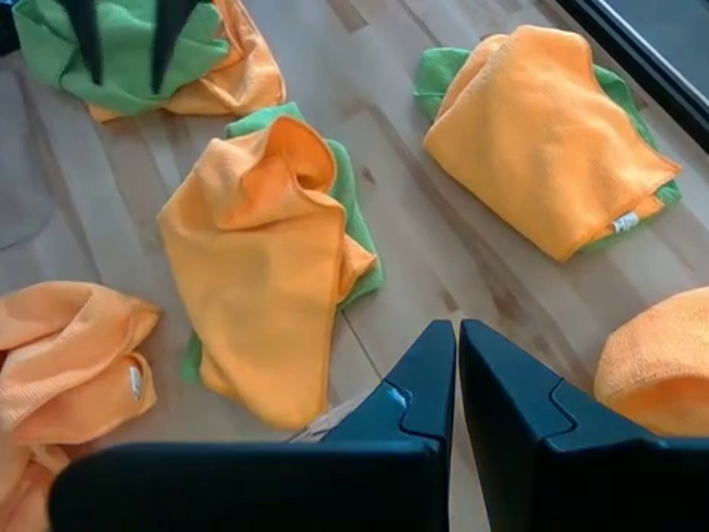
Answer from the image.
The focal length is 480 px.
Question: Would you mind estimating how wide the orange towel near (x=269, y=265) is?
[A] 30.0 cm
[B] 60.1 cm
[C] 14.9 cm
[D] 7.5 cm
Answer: C

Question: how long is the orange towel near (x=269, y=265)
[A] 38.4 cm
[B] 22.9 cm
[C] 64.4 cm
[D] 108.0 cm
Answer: B

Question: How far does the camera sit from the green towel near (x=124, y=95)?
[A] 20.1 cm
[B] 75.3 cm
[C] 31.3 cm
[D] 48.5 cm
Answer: D

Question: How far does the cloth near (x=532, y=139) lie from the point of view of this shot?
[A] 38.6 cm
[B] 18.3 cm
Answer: A

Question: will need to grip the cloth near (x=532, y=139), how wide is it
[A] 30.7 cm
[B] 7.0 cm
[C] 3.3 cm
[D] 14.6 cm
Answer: D

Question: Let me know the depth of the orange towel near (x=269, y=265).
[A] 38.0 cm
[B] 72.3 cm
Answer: A

